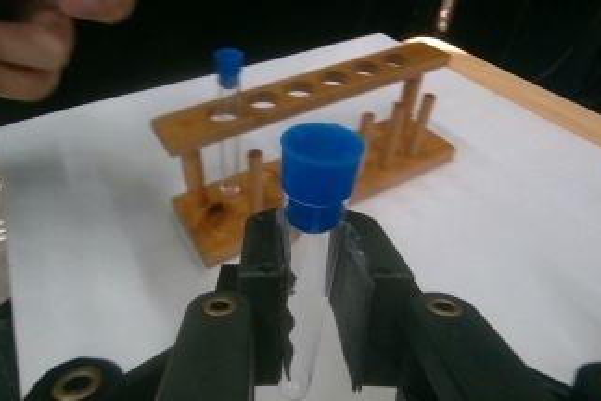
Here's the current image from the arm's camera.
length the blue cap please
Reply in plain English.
Probably 1.9cm.
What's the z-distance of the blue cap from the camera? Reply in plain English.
6.4cm or so.
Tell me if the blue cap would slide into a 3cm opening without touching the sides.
yes
